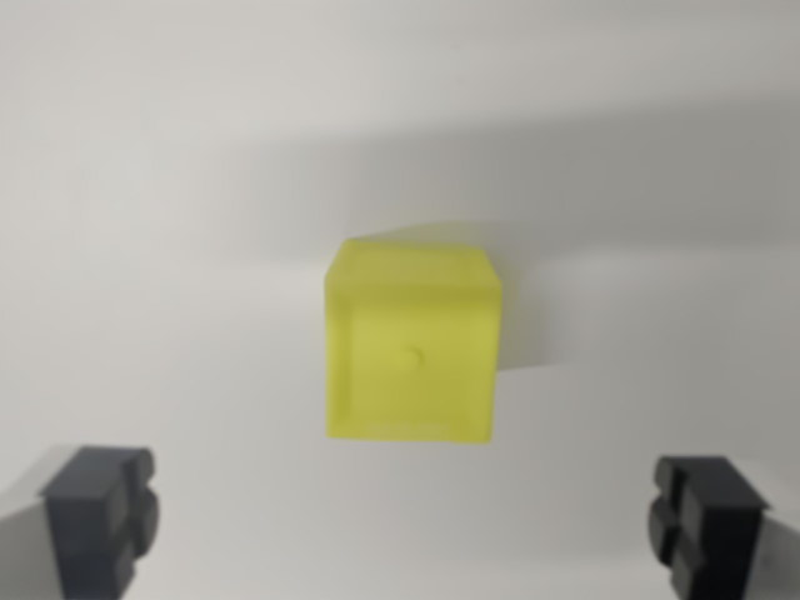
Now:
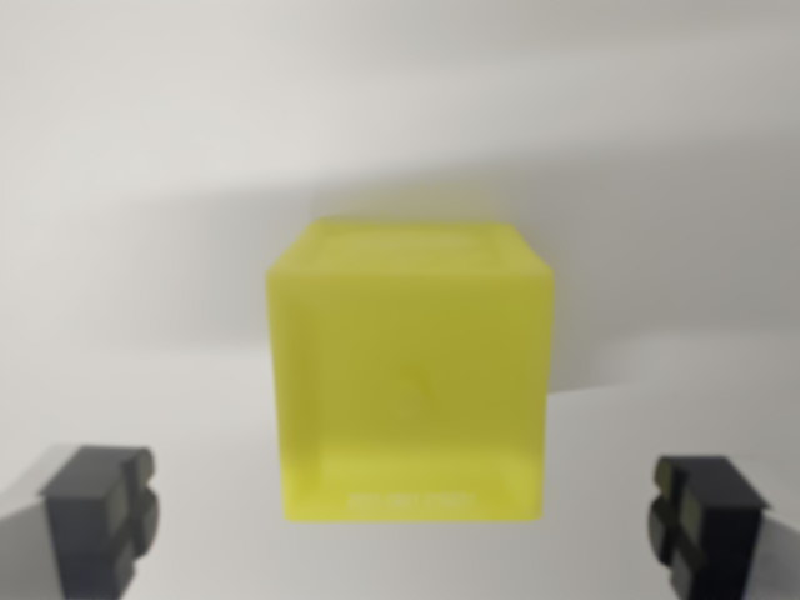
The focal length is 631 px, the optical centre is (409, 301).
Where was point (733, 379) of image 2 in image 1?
[636, 365]
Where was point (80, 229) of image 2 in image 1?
[180, 241]
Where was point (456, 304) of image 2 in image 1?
[441, 304]
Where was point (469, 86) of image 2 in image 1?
[457, 156]
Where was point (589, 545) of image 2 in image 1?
[532, 483]
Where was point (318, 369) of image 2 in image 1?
[353, 341]
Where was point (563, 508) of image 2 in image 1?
[514, 454]
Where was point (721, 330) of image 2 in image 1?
[628, 330]
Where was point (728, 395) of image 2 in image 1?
[632, 377]
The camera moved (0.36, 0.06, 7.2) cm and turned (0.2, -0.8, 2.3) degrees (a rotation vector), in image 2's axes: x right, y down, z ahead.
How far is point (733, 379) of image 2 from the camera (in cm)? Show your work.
In image 1: (636, 365)
Lens distortion: small
With the camera's turn undone = (636, 365) rotated by (-0.2, 0.8, -2.3) degrees = (649, 358)
Parallax in x = 649 - 733 = -84 px
Pixels from centre = 649 - 409 = 240 px
Depth = (focal length * move right - pixels from centre * move ahead) / parallax = (631 * 0.36 - 240 * 7.2) / (-84) = (227.16 - 1728) / (-84) = -1500.84 / (-84) = 17.9 cm
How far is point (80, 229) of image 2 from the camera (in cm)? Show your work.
In image 1: (180, 241)
Lens distortion: small
With the camera's turn undone = (180, 241) rotated by (-0.2, 0.8, -2.3) degrees = (188, 253)
Parallax in x = 188 - 80 = 108 px
Pixels from centre = 188 - 409 = -221 px
Depth = (focal length * move right - pixels from centre * move ahead) / parallax = (631 * 0.36 - (-221) * 7.2) / 108 = (227.16 - (-1591.2)) / 108 = 1818.36 / 108 = 16.8 cm
